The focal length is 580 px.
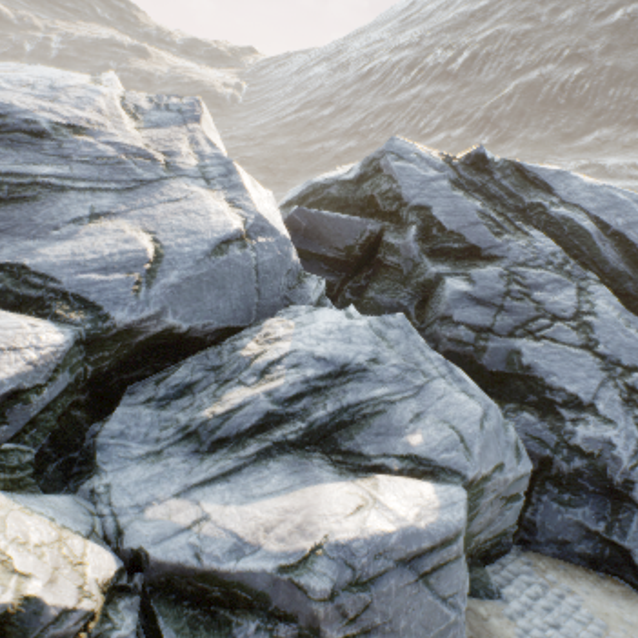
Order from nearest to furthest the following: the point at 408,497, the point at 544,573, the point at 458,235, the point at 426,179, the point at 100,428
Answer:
the point at 408,497 < the point at 100,428 < the point at 544,573 < the point at 458,235 < the point at 426,179

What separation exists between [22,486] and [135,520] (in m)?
1.71

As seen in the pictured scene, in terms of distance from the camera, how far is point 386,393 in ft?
33.9

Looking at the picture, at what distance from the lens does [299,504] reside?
8.22 meters

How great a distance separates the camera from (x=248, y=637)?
7.16 m

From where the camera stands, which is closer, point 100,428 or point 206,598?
point 206,598

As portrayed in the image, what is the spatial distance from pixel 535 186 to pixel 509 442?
9.46m

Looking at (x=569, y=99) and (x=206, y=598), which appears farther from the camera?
(x=569, y=99)

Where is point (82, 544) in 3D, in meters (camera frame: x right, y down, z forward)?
(-2.83, 2.65, 7.50)

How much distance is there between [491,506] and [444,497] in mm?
2121

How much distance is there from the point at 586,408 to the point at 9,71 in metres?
16.5

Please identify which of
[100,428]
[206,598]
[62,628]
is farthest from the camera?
[100,428]

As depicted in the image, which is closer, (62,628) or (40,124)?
(62,628)

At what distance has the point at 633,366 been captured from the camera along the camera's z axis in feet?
41.0

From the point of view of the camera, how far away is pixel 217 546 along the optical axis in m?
7.62

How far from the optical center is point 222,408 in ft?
32.0

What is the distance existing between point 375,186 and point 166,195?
7.09 metres

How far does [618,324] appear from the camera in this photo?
43.9ft

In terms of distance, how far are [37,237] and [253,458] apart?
5973 millimetres

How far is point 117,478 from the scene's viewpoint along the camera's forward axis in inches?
353

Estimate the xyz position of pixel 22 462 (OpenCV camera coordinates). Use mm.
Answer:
(-4113, 1930, 8546)

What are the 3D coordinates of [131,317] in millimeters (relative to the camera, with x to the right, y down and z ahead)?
(-3074, -93, 9760)

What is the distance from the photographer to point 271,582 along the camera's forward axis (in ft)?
23.7
